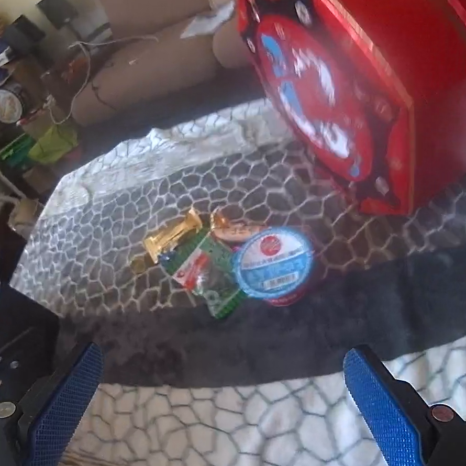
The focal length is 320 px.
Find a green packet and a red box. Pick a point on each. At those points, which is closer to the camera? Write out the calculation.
Green packet: at (199, 266), depth ~ 36.3 cm
Red box: at (382, 53), depth ~ 14.3 cm
Comparison: 14.3 < 36.3
Closer: red box
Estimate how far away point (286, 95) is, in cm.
31.5
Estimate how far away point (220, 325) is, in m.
0.334
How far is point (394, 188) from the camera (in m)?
0.222
